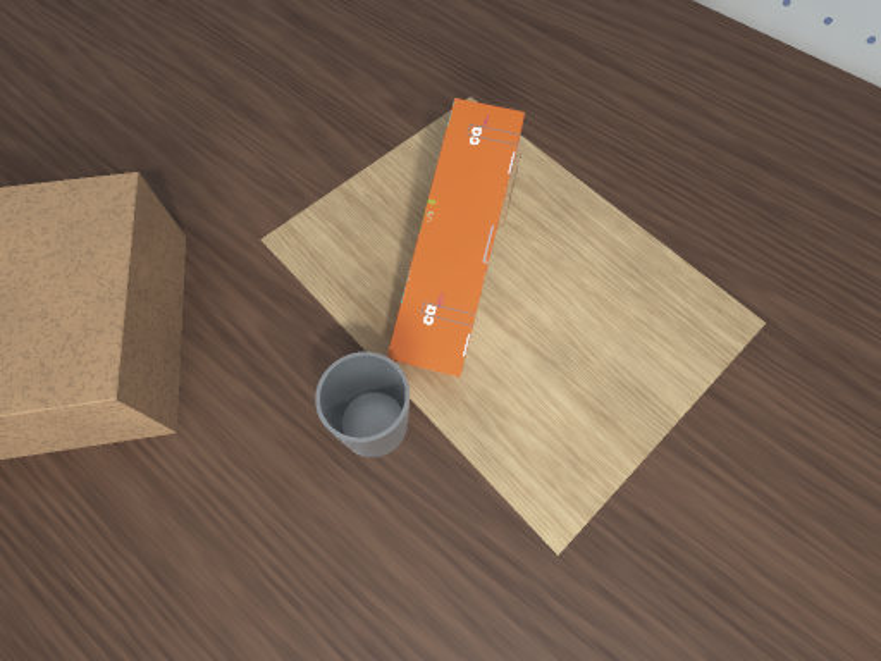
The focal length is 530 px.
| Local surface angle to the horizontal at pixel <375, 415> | 0° |
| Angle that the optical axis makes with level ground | 65° |
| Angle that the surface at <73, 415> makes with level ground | 90° |
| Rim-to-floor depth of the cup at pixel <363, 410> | 2.6 inches |
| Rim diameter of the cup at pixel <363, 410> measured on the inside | 2.2 inches |
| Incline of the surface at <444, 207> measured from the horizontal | 19° |
